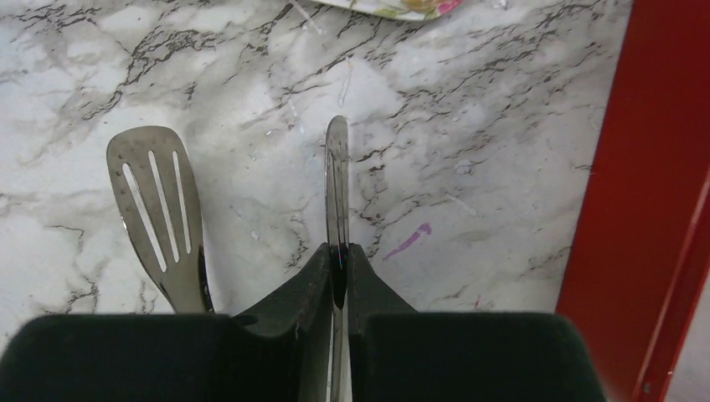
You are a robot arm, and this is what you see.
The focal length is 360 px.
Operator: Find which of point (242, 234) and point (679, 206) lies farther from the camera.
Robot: point (242, 234)
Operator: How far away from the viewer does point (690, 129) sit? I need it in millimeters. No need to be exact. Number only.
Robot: 115
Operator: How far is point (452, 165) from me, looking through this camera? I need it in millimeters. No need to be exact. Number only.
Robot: 160
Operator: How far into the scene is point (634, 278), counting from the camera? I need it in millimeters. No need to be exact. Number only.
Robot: 130
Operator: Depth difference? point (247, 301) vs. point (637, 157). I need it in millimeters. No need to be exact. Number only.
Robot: 39
